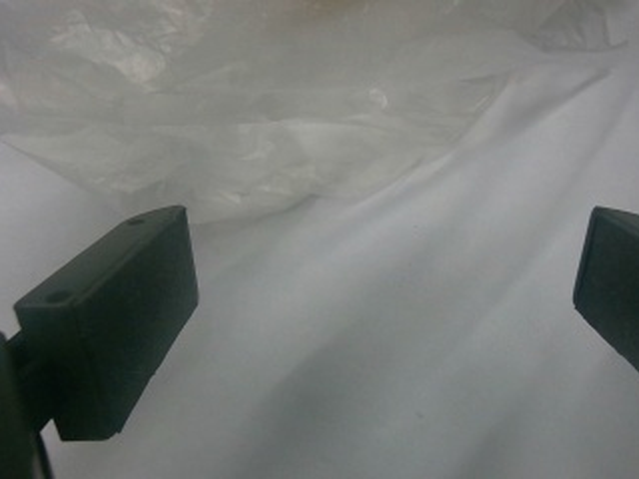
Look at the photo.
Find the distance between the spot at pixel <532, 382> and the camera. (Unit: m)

0.11 metres

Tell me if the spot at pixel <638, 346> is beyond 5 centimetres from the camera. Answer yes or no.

Yes

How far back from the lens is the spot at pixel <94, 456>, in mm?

115 millimetres

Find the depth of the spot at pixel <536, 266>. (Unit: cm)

13 centimetres

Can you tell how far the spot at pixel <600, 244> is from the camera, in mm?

74 millimetres

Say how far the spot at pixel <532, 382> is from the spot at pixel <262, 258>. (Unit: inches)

4 inches

